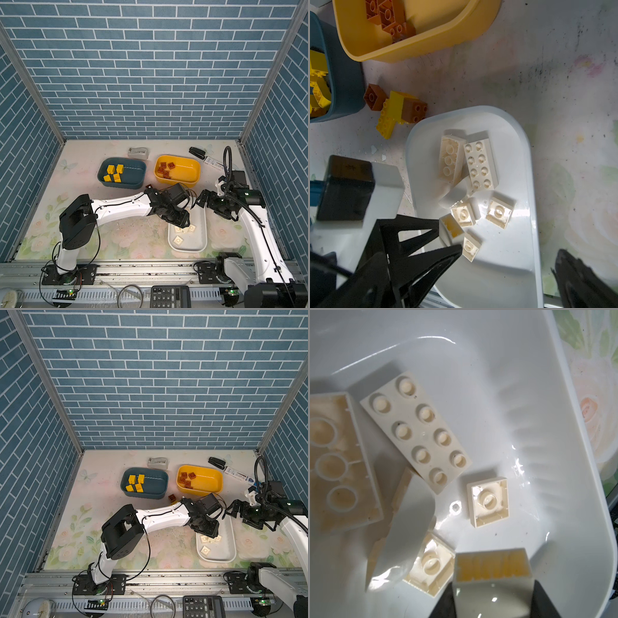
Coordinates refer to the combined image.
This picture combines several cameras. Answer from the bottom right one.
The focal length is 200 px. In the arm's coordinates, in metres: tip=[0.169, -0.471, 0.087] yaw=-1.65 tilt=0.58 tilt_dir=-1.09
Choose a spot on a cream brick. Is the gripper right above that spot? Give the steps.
Cream brick: pixel (492, 565)
Going straight down, the gripper lands at: (491, 586)
Offset right in the picture ≈ -0.005 m
Offset up in the picture ≈ 0.017 m
Picture right, in the arm's axes = (cos(yaw), sin(yaw)) = (cos(-1.65), sin(-1.65)) = (-0.079, -0.997)
Picture up, in the arm's axes = (-sin(yaw), cos(yaw)) = (0.997, -0.079)
Move = offset right * picture right + offset up * picture up = -0.005 * (-0.079, -0.997) + 0.017 * (0.997, -0.079) = (0.017, 0.004) m
New position = tip + move = (0.169, -0.471) + (0.017, 0.004) = (0.186, -0.467) m
Length of the move = sqrt(0.017^2 + 0.004^2) = 0.017 m
Lined up (within 0.02 m)? 0.017 < 0.02, so yes
